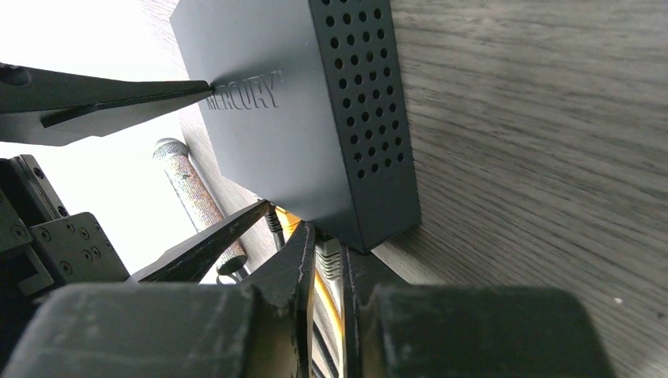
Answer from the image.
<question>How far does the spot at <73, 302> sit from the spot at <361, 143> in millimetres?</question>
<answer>73</answer>
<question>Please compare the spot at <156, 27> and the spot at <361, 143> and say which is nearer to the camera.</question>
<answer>spot at <361, 143></answer>
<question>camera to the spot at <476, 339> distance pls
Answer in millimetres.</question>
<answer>31</answer>
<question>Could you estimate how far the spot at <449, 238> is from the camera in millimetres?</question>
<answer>105</answer>
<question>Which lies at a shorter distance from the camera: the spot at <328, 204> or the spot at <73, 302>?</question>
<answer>spot at <73, 302></answer>
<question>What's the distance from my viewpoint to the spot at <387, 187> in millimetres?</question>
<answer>101</answer>
